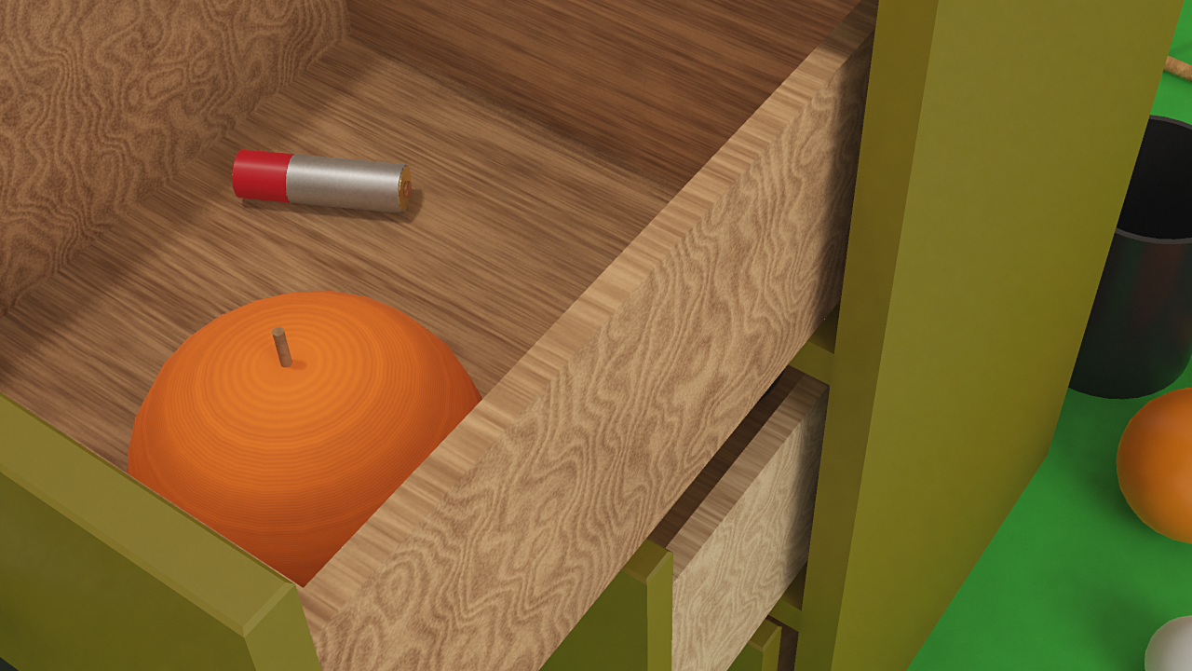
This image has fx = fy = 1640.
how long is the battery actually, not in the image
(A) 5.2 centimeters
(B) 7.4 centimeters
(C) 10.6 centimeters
A

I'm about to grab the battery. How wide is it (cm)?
1.4 centimeters

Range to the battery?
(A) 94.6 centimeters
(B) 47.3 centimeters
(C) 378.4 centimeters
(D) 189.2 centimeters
B

